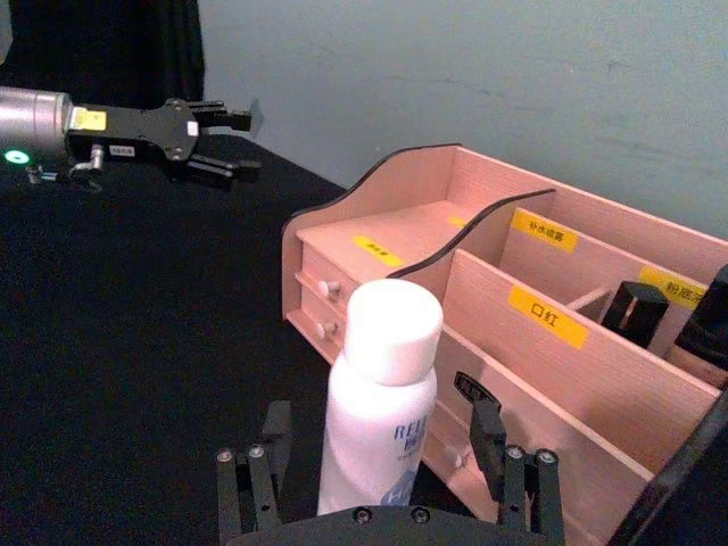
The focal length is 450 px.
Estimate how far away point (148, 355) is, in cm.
33.2
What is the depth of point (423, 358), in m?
0.158
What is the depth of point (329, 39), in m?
0.630
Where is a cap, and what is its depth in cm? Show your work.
Location: (393, 313)
Opposite edges: (381, 384), (402, 280)
Span in the image = √((402 − 381)² + (384 − 280)²) = 106 px
Physical span ≈ 4.0 cm
Depth = focal length × physical span / span in the image = 450 × 4.0 / 106 = 17.0 cm
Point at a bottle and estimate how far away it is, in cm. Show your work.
Location: (382, 381)
Opposite edges: (327, 394), (434, 403)
Span in the image = √((434 − 327)² + (403 − 394)²) = 107 px
Physical span ≈ 4.1 cm
Depth = focal length × physical span / span in the image = 450 × 4.1 / 107 = 17.2 cm
